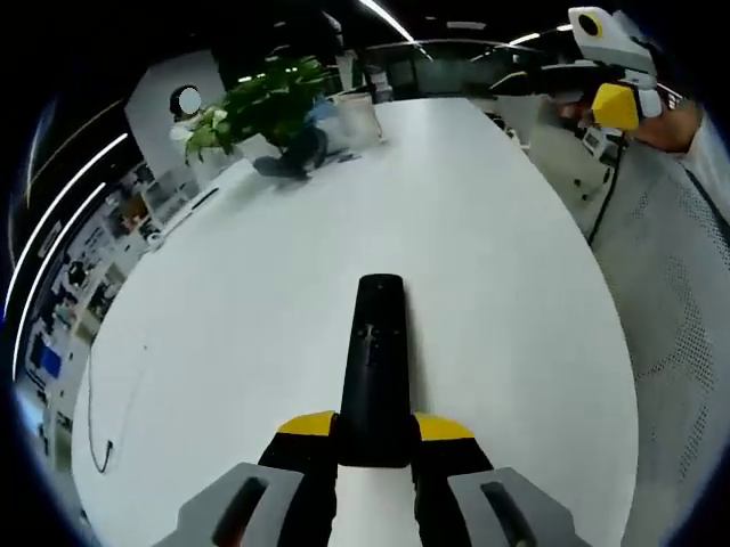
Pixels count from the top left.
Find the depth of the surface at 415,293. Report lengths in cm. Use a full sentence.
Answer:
From the viewpoint of this photo, the surface at 415,293 is 20.9 cm away.
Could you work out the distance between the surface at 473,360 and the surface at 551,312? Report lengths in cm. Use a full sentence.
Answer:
Taking depth into account, the surface at 473,360 and the surface at 551,312 are 8.4 cm apart.
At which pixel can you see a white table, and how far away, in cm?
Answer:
262,285, 26.1 cm
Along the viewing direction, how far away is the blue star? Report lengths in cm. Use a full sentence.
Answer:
There isn't a blue star in this view.
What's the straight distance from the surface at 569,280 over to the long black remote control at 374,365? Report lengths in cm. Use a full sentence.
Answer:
The surface at 569,280 and the long black remote control at 374,365 sit about 20.0 cm from each other.
